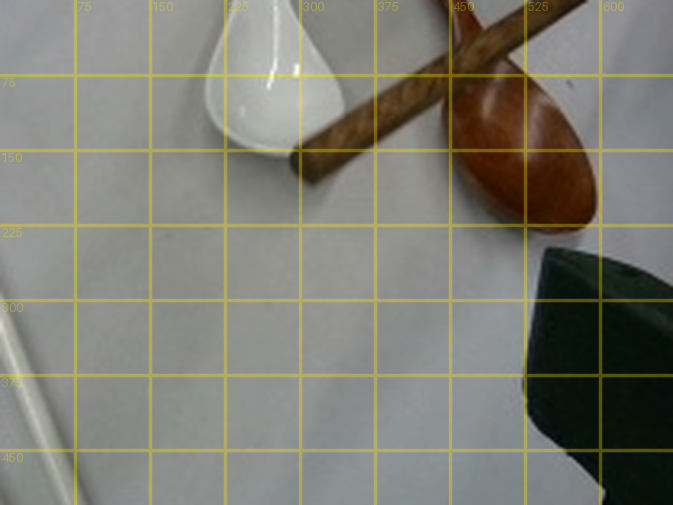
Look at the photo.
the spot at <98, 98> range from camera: 22 cm
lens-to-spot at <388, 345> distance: 21 cm
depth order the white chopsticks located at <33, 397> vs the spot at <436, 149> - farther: the spot at <436, 149>
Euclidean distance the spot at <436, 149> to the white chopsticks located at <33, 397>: 15 cm
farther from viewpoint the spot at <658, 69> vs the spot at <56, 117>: the spot at <658, 69>
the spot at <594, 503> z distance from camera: 21 cm
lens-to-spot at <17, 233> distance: 20 cm
